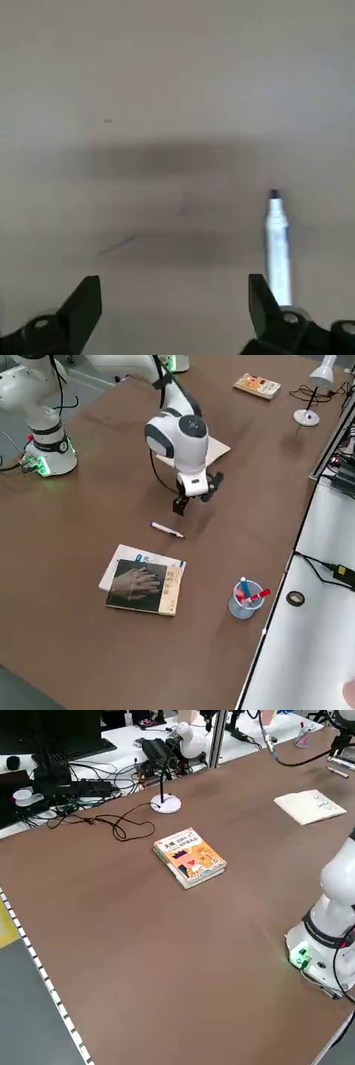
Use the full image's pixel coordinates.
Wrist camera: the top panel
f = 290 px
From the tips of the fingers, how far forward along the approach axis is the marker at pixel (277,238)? 7.9 cm or so.
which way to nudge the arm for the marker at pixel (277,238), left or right I'm going with right.
